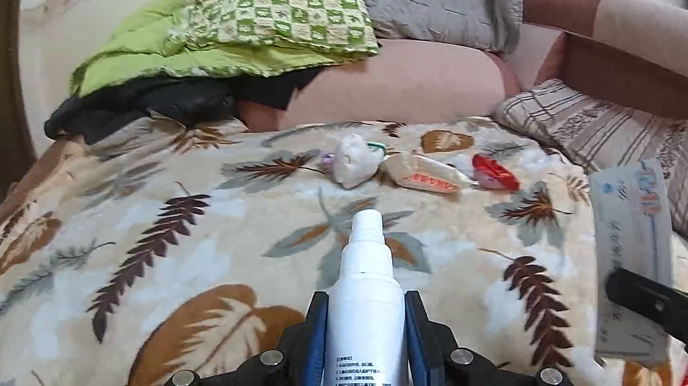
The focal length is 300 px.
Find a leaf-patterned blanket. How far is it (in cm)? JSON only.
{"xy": [141, 240], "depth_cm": 24.8}
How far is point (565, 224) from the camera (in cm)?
33.9
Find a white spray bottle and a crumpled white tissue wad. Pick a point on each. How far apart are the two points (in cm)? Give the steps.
White spray bottle: pixel (367, 337), depth ≈ 9.2 cm
Crumpled white tissue wad: pixel (352, 165), depth ≈ 34.7 cm
Gap in the image plane ≈ 10.7 cm
Depth gap = 34.7 - 9.2 = 25.5 cm
Straight-line distance = sqrt(gap in the image plane^2 + depth gap^2) = sqrt(10.7^2 + 25.5^2) = 27.7 cm
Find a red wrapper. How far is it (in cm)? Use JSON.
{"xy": [495, 177], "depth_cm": 38.7}
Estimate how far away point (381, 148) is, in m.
0.389
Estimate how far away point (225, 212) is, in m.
0.309
